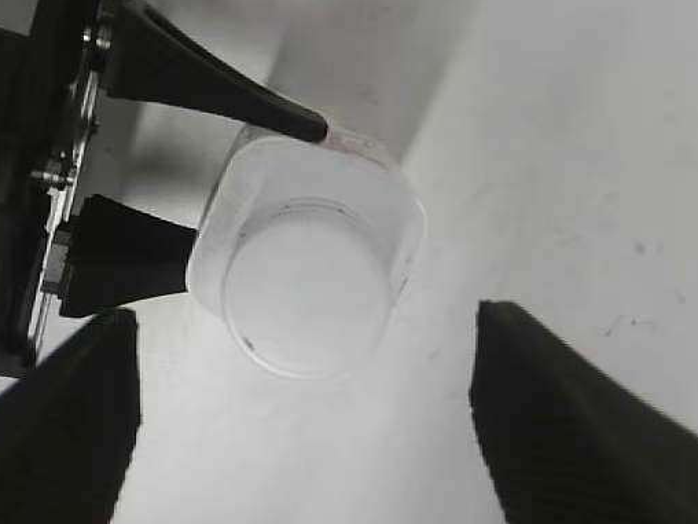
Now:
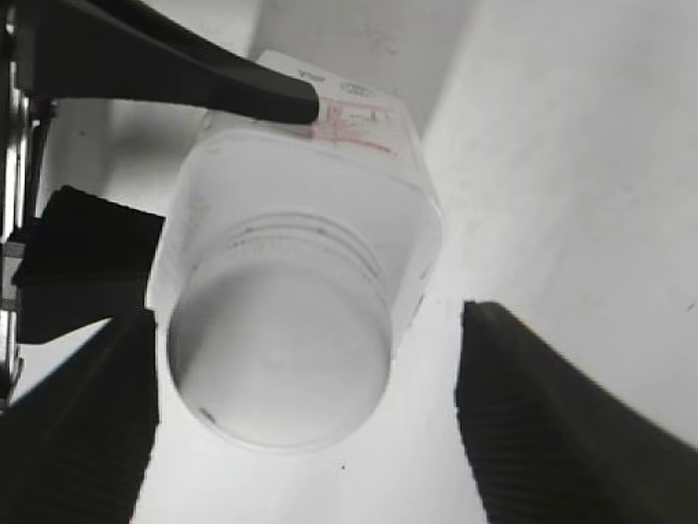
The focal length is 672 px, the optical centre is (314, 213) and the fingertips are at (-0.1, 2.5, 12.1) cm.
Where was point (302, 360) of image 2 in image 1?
[327, 302]
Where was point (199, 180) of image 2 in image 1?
[245, 171]
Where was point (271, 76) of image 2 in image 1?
[291, 104]
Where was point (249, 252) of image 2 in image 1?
[289, 220]
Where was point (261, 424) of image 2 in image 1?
[289, 352]
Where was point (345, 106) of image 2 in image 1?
[343, 135]
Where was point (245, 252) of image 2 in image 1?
[286, 220]
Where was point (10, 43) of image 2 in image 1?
[95, 54]
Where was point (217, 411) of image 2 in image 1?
[256, 340]
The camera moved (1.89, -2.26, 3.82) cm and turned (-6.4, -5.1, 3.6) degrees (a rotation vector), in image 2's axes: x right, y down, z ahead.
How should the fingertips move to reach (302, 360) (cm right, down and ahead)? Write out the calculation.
Match in image 1: (327, 302)
Lens distortion: small
Without the rotation = (327, 302) rotated by (6.4, 5.1, -3.6) degrees = (390, 224)
Shift in y = 224 - 360 = -136 px
Pixels from centre = 224 - 213 = 11 px
Depth = (focal length * move down - pixels from centre * move ahead) / shift = (672 * (-2.26) - 11 * 3.82) / (-136) = (-1518.72 - 42.02) / (-136) = -1560.74 / (-136) = 11.5 cm
Right of the camera = (x - centre x) * depth / focal length = (302 - 314) * 11.5 / 672 = -0.2 cm
Down from the camera = (y - centre y) * depth / focal length = (360 - 213) * 11.5 / 672 = 2.5 cm
From the fingertips = (right, down, depth) - fingertips = (-0.2, 2.5, 11.5) - (-0.1, 2.5, 12.1) = (-0.1, 0.0, -0.6) cm
Between the fingers? yes
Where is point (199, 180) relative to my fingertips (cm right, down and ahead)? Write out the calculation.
Match in image 1: (245, 171)
Lens distortion: small
Without the rotation = (245, 171) rotated by (6.4, 5.1, -3.6) degrees = (300, 98)
Shift in x = 300 - 199 = 101 px
Pixels from centre = 300 - 314 = -14 px
Depth = (focal length * move right - pixels from centre * move ahead) / shift = (672 * 1.89 - (-14) * 3.82) / 101 = (1270.08 - (-53.48)) / 101 = 1323.56 / 101 = 13.1 cm
Right of the camera = (x - centre x) * depth / focal length = (199 - 314) * 13.1 / 672 = -2.2 cm
Down from the camera = (y - centre y) * depth / focal length = (180 - 213) * 13.1 / 672 = -0.6 cm
From the fingertips = (right, down, depth) - fingertips = (-2.2, -0.6, 13.1) - (-0.1, 2.5, 12.1) = (-2.1, -3.1, 1.0) cm
Between the fingers? no
